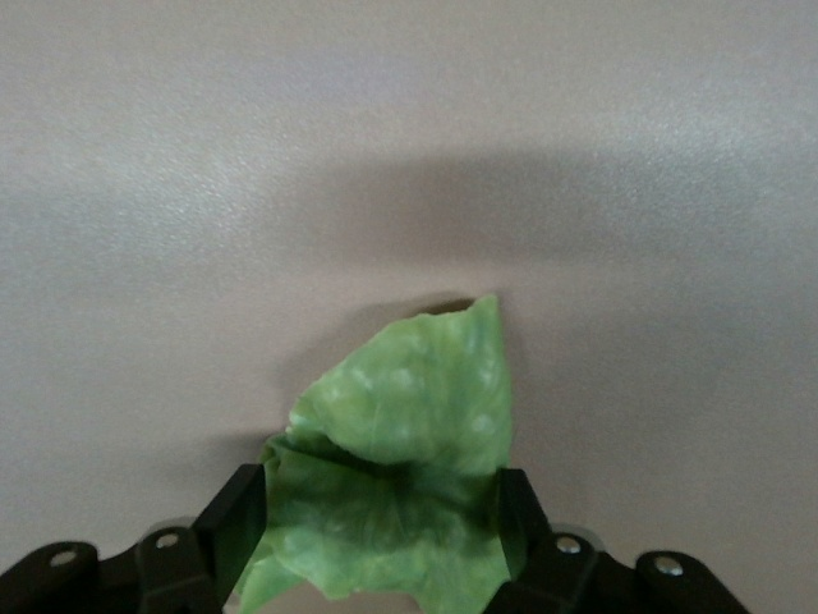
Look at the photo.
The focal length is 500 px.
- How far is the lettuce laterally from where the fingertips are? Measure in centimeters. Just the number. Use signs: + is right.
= 0.3
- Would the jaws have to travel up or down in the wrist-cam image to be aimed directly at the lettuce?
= up
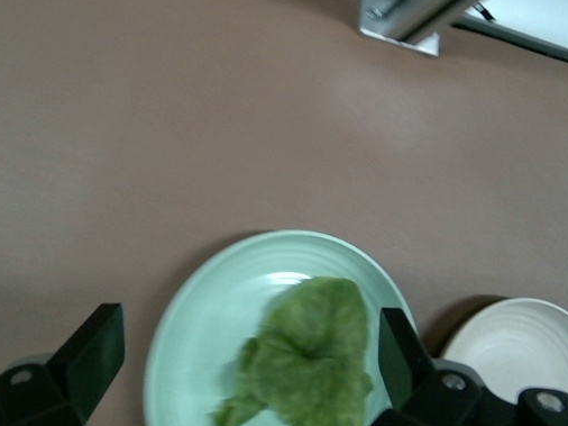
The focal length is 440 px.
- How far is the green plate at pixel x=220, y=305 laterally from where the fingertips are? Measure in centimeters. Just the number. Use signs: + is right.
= -3.2
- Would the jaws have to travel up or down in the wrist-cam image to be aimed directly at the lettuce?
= down
